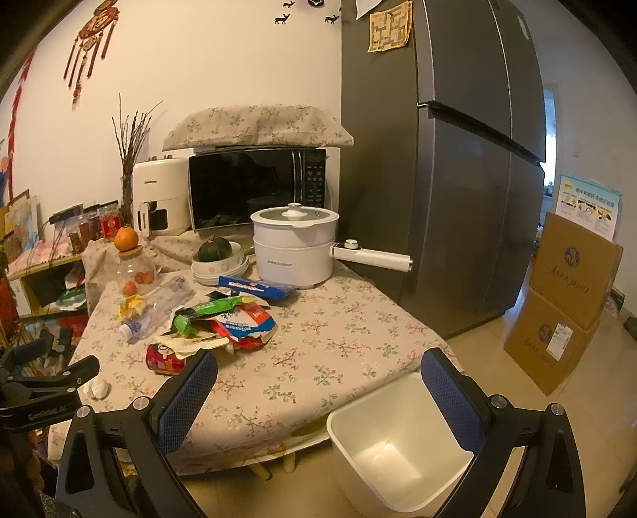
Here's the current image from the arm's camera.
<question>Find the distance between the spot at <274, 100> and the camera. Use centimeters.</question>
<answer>86.1</answer>
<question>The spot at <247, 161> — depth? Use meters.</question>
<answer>0.668</answer>
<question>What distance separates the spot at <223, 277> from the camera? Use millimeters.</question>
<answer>558</answer>
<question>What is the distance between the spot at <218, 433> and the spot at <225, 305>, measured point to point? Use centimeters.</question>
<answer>21.5</answer>
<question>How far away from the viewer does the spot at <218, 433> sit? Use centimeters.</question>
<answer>26.7</answer>
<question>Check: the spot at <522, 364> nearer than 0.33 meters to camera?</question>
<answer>nope</answer>
